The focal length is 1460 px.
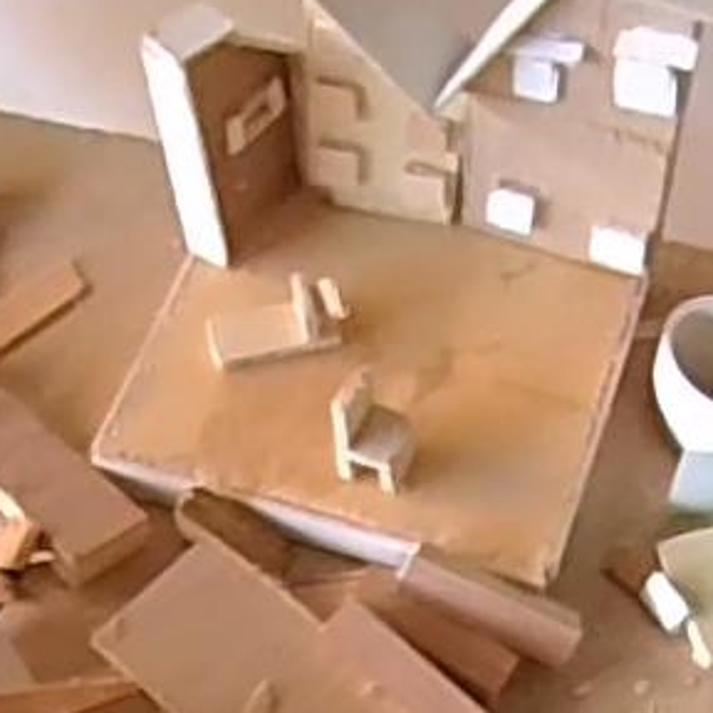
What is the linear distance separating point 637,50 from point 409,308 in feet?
0.464

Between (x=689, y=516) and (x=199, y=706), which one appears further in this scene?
(x=689, y=516)

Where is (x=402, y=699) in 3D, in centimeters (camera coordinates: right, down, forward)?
(1.5, 11.4, 47.8)

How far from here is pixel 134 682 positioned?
1.570 ft

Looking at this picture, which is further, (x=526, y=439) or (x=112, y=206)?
(x=112, y=206)

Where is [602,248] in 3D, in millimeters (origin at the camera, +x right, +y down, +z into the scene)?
(94, -41, 557)

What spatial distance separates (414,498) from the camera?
1.714 ft

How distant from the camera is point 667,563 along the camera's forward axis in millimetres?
521

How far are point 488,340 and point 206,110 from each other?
0.135 meters

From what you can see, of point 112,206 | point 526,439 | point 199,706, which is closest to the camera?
point 199,706

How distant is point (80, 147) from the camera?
655 millimetres

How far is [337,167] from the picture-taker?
1.896 ft

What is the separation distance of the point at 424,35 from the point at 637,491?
0.599 feet

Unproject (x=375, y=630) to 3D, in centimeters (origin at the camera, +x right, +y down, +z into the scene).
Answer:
(0.6, 9.3, 49.0)

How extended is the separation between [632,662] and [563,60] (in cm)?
20.7

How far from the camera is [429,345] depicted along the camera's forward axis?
0.560 m

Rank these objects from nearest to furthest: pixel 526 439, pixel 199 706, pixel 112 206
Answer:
1. pixel 199 706
2. pixel 526 439
3. pixel 112 206

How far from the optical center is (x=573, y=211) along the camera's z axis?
1.826 feet

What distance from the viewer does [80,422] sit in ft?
1.877

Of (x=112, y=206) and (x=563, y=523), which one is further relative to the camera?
(x=112, y=206)

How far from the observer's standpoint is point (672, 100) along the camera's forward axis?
485 mm

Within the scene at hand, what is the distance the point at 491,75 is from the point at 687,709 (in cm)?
22.9

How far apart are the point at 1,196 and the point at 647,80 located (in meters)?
0.289
